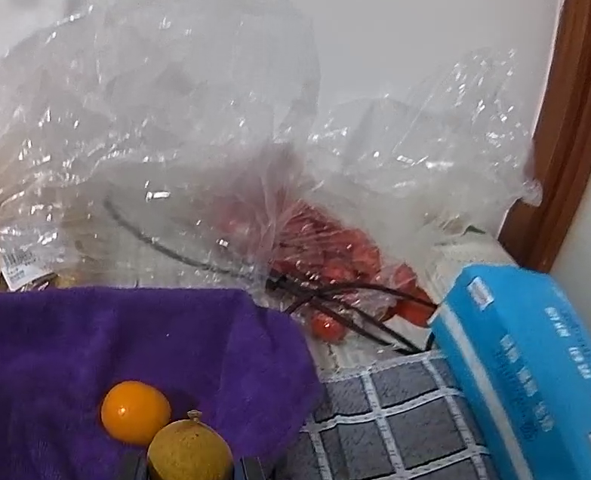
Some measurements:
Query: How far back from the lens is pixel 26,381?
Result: Pixel 26,381 sits about 21.6 centimetres away.
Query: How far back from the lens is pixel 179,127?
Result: Pixel 179,127 sits about 22.7 centimetres away.
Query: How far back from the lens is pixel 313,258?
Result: Pixel 313,258 sits about 31.2 centimetres away.
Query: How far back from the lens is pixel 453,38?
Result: Pixel 453,38 sits about 39.0 centimetres away.
